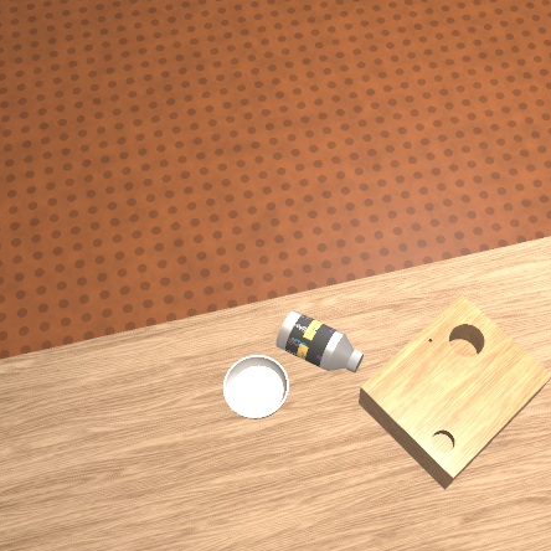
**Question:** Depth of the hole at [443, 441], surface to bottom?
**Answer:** ~2 cm

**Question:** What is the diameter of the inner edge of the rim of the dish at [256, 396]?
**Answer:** ~9 cm

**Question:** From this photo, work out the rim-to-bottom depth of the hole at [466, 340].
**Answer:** ~6 cm

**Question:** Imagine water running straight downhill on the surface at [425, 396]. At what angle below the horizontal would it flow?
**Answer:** ~0 deg

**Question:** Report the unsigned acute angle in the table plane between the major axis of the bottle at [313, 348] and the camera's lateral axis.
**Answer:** ~29 deg

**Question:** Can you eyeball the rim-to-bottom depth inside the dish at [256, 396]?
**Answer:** ~2 cm

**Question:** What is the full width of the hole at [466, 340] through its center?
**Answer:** ~5 cm

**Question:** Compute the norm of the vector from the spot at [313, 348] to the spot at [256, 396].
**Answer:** ~11 cm

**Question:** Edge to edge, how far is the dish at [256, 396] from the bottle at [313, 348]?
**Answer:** ~2 cm

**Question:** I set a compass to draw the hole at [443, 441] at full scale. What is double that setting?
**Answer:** ~3 cm

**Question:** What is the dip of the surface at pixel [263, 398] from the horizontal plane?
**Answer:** ~0 deg

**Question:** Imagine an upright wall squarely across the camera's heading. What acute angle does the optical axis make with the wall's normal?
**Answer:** ~63 deg

